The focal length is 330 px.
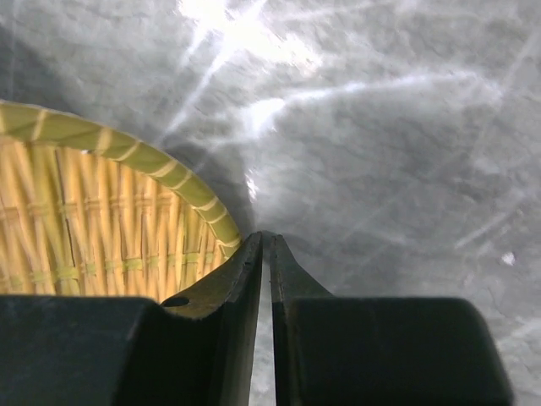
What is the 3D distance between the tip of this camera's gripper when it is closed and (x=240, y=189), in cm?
2.6

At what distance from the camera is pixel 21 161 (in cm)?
13.6

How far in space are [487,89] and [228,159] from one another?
106 mm

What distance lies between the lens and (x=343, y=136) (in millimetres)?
136

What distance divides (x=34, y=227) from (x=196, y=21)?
0.115 metres

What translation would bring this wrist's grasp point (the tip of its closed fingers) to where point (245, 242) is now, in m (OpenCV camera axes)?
(-0.008, -0.002, -0.013)

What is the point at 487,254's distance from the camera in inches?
5.62

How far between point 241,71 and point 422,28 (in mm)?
70

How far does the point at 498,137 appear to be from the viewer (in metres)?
0.129

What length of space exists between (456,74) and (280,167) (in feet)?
0.251

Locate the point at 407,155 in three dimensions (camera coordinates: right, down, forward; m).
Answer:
(0.053, -0.019, 0.135)

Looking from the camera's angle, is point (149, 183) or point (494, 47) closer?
point (494, 47)

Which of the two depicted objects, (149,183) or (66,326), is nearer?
(66,326)

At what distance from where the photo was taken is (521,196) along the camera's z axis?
0.135 m

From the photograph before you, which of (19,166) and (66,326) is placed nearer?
(66,326)

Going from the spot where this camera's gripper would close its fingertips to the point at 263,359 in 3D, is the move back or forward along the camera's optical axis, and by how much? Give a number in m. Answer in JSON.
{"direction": "forward", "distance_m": 0.022}

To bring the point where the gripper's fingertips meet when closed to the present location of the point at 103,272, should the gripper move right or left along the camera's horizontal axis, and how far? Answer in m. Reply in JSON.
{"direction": "left", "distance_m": 0.078}

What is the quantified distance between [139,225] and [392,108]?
0.398 ft

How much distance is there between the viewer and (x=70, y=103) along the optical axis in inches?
5.73

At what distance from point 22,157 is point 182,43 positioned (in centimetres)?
8.1

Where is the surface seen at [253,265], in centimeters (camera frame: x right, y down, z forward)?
(-0.8, 2.2, 11.5)

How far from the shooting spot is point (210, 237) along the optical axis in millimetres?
157

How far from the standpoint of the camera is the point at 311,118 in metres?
0.136

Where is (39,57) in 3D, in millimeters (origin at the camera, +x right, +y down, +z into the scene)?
(-102, -62, 141)

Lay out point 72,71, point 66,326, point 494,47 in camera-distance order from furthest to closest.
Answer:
1. point 72,71
2. point 494,47
3. point 66,326

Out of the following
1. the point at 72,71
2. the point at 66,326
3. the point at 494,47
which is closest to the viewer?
the point at 66,326

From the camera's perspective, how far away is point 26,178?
13.9cm
